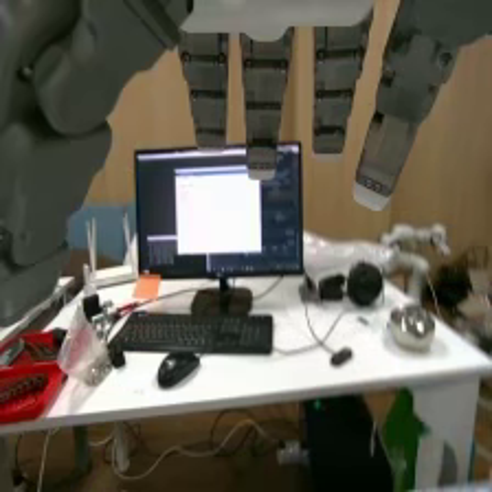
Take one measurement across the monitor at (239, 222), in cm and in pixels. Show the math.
True size ≈ 53.3 cm
Edges: (137, 227), (301, 220)
Size in pixels = √((301 − 137)² + (227 − 220)²) = 164 px
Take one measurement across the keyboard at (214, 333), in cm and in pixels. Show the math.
True size ≈ 42.7 cm
Edges: (122, 331), (271, 335)
Size in pixels = √((271 − 122)² + (335 − 331)²) = 149 px
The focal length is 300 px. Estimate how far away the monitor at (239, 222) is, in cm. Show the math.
Depth = focal length × true size / size in pixels = 300 × 53.3 / 164 = 97.5 cm
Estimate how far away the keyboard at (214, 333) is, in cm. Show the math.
Depth = focal length × true size / size in pixels = 300 × 42.7 / 149 = 86.0 cm
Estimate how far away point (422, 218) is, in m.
2.813
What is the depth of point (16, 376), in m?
0.715
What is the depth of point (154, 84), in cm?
244.4
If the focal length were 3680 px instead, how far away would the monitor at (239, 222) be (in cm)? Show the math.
Depth = focal length × true size / size in pixels = 3680 × 53.3 / 164 = 1196.0 cm
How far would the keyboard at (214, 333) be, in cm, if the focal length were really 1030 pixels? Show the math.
Depth = focal length × true size / size in pixels = 1030 × 42.7 / 149 = 295.2 cm
